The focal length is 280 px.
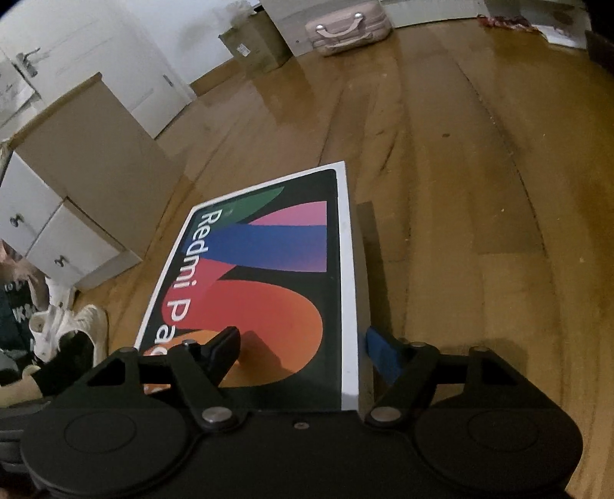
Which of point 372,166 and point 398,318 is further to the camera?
point 372,166

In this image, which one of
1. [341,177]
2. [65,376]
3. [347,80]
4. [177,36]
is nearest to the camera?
[341,177]

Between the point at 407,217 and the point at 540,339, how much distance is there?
17.9 centimetres

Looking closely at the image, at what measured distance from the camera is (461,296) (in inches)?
8.20

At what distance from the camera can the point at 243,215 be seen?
233 millimetres

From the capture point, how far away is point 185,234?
247mm

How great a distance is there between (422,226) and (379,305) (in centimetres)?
9.3

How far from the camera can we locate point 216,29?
113.2 centimetres

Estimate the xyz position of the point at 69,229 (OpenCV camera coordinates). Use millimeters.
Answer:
(-432, -71, 405)

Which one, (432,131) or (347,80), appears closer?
(432,131)

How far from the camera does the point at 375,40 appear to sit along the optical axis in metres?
0.699

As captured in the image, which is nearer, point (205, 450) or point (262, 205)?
point (205, 450)

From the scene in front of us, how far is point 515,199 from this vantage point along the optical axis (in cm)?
22.4

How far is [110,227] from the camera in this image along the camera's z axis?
453 millimetres

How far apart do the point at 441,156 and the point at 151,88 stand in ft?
5.601

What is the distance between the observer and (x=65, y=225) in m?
0.397

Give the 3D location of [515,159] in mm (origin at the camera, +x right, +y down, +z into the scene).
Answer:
(254, -128, 248)

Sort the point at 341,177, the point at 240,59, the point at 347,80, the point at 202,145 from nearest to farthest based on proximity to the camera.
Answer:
the point at 341,177 < the point at 347,80 < the point at 202,145 < the point at 240,59

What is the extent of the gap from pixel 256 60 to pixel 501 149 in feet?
3.669

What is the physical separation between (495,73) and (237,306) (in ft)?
1.976

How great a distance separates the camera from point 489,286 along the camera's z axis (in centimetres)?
19.9

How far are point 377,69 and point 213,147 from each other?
18.35 inches

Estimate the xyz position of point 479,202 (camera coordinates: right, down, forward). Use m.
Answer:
(0.183, -0.066, 0.245)
